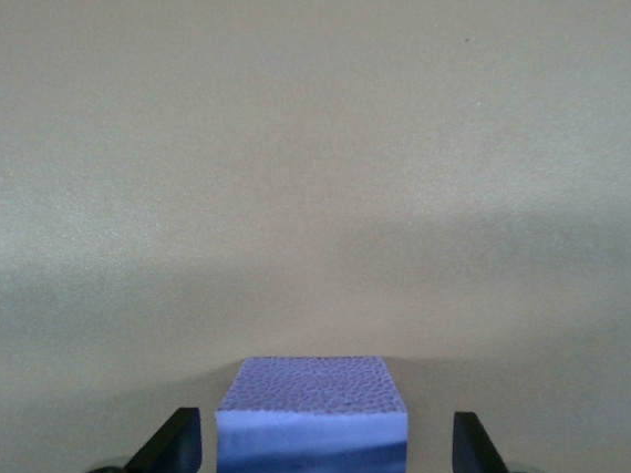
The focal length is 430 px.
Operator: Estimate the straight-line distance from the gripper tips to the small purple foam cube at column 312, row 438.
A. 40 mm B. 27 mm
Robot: A.
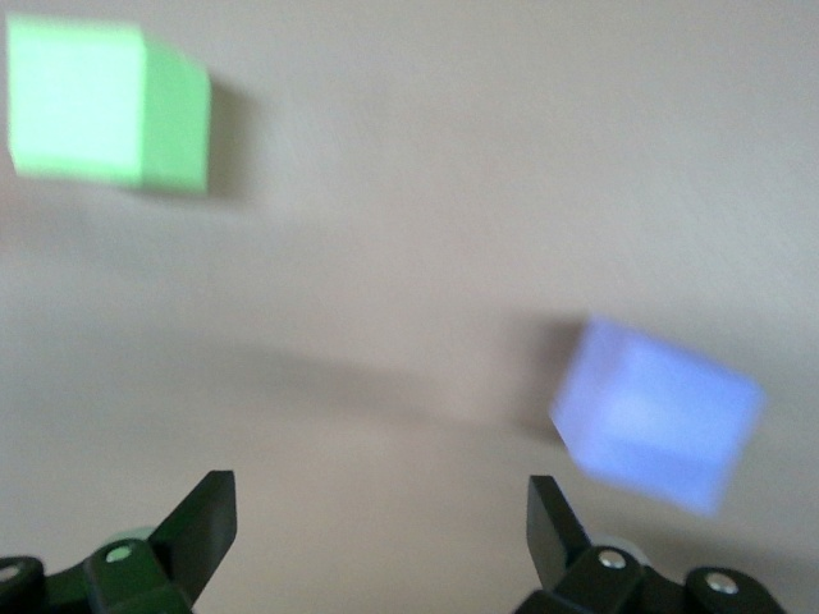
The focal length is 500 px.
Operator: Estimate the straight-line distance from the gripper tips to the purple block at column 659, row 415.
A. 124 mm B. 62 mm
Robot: A.
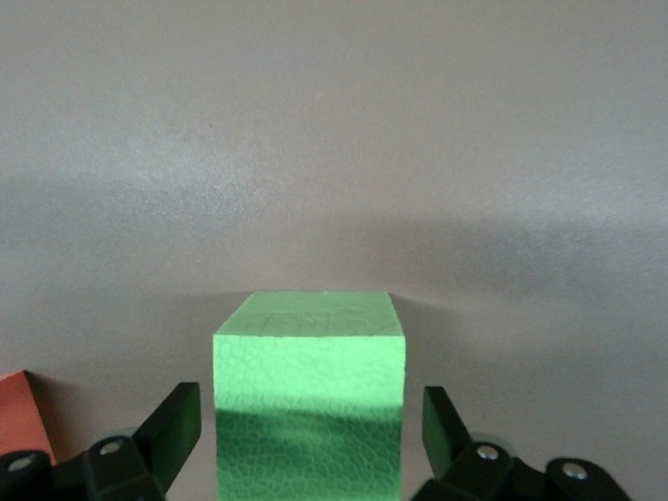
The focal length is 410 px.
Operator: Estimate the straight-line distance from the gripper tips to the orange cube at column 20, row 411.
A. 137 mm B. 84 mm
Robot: A.
